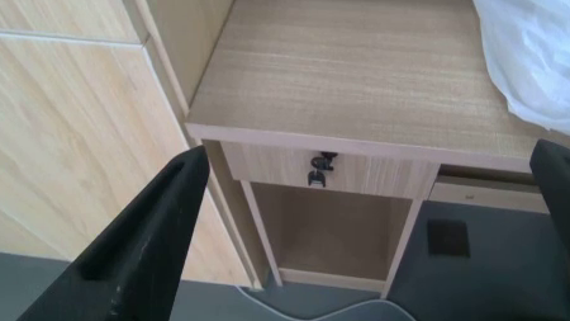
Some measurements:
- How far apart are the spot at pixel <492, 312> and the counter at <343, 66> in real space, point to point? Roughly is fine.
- 827 mm
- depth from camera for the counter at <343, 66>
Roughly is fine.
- 556 mm
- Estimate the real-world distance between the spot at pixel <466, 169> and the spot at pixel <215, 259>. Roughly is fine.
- 553 mm
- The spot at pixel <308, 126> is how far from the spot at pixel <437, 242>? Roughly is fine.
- 806 mm
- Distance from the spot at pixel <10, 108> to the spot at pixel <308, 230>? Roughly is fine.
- 685 mm
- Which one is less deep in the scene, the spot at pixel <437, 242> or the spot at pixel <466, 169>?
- The spot at pixel <466, 169>
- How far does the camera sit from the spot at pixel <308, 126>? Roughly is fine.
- 501 mm
